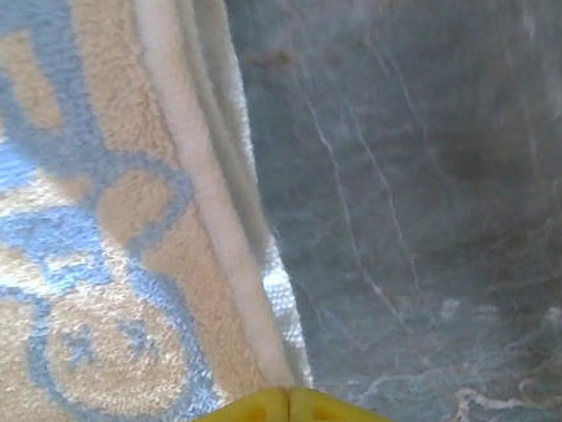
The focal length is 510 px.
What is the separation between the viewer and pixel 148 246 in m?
0.10

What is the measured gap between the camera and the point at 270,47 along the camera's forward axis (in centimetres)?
10.4

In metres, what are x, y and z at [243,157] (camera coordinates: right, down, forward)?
(-0.007, -0.010, 0.098)

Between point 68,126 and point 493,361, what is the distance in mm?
103

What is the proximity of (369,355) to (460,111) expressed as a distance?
59 mm

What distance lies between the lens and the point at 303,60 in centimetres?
10.3

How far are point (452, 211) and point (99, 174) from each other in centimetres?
7.2

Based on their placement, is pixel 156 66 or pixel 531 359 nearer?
pixel 156 66

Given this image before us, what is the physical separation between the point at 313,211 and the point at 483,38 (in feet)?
0.16

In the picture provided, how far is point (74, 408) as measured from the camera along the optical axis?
11.6 cm

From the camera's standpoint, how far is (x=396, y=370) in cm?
11.9

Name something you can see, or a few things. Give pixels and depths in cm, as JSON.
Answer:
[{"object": "towel", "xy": [26, 240], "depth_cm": 10.6}]

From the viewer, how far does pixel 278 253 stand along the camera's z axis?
106mm

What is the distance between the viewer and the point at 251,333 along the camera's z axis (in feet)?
0.32

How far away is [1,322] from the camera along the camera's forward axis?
4.46 inches

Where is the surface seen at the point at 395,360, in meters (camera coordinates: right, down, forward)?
(0.027, 0.035, 0.118)
